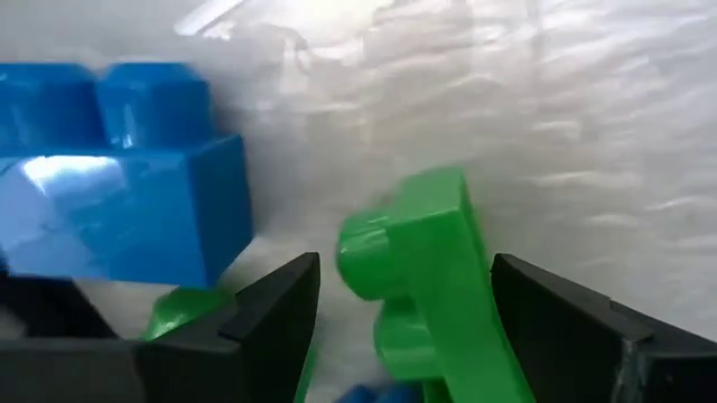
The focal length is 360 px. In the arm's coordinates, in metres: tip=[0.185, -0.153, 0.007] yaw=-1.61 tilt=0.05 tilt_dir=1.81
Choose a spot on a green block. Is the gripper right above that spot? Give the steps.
Green block: pixel (426, 280)
Where the gripper would land: (395, 268)
Error right in the picture: about 0.007 m
Error up in the picture: about 0.011 m (as if seen from straight overhead; perspective puts the point's pixel below the landing spot)
Picture right, in the arm's axes = (cos(yaw), sin(yaw)) = (cos(-1.61), sin(-1.61)) = (-0.039, -0.999)
Picture up, in the arm's axes = (-sin(yaw), cos(yaw)) = (0.999, -0.039)
Move = error right * picture right + error up * picture up = 0.007 * (-0.039, -0.999) + 0.011 * (0.999, -0.039) = (0.011, -0.007) m
Goal = tip + move = (0.185, -0.153) + (0.011, -0.007) = (0.196, -0.160) m
Distance to move = sqrt(0.011^2 + (-0.007)^2) = 0.013 m
Lined up (within 0.02 m)? 0.013 < 0.02, so yes
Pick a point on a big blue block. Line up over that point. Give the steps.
Big blue block: pixel (123, 179)
Where the gripper would land: (395, 268)
Error right in the picture: about -0.064 m
Error up in the picture: about 0.034 m
Picture right, in the arm's axes = (cos(yaw), sin(yaw)) = (cos(-1.61), sin(-1.61)) = (-0.039, -0.999)
Picture up, in the arm's axes = (-sin(yaw), cos(yaw)) = (0.999, -0.039)
Move = error right * picture right + error up * picture up = -0.064 * (-0.039, -0.999) + 0.034 * (0.999, -0.039) = (0.036, 0.063) m
Goal = tip + move = (0.185, -0.153) + (0.036, 0.063) = (0.221, -0.090) m
Distance to move = sqrt(0.036^2 + 0.063^2) = 0.073 m
Lined up before the move (within 0.02 m)? 0.073 >= 0.02, so no
